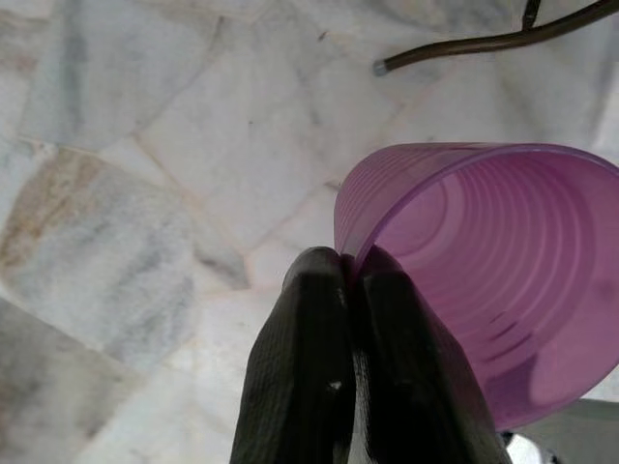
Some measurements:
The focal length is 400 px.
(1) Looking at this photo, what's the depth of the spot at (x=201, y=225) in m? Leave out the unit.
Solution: 0.722
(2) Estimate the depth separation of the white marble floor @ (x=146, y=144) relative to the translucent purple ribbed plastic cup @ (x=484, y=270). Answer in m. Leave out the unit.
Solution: 0.597
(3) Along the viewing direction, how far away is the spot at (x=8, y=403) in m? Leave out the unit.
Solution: 0.797
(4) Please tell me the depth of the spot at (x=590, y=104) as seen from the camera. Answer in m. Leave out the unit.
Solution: 0.679
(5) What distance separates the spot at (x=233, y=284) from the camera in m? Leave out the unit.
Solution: 0.708
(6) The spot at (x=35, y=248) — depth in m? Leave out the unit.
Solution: 0.767
